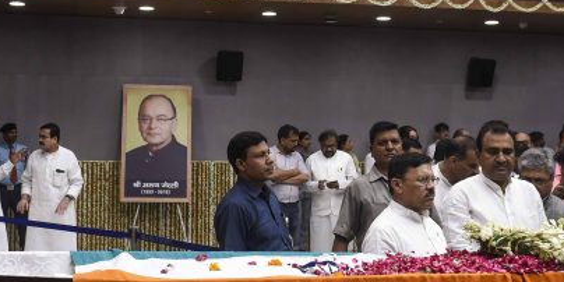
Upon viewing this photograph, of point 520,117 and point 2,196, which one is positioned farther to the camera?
point 520,117

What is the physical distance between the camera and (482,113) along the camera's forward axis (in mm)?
13104

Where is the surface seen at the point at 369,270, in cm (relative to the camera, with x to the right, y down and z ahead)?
(31, 46, 343)

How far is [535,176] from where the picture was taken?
5.59 m

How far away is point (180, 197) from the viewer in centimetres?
1147

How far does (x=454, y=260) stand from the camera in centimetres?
368

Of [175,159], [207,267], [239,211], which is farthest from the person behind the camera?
[175,159]

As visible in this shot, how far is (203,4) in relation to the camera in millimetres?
10763

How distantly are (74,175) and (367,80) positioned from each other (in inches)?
184

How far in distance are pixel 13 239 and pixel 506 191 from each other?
299 inches

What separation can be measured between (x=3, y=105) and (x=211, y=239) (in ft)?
10.1

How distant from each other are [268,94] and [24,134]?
10.3ft

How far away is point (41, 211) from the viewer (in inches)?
376

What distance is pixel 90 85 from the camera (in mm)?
12023

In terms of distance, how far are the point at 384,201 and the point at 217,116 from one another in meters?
6.97

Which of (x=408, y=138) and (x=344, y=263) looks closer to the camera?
(x=344, y=263)

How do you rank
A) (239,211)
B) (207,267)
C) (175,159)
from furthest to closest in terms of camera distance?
(175,159)
(239,211)
(207,267)

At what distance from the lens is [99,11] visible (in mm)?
11598

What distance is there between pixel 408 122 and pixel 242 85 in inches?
90.4

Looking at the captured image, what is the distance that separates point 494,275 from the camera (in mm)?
3522

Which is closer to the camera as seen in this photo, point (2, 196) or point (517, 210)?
point (517, 210)

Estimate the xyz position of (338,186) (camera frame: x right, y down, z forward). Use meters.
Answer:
(0.63, 0.51, 10.64)

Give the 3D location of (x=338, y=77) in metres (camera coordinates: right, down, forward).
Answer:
(0.75, -0.84, 12.69)
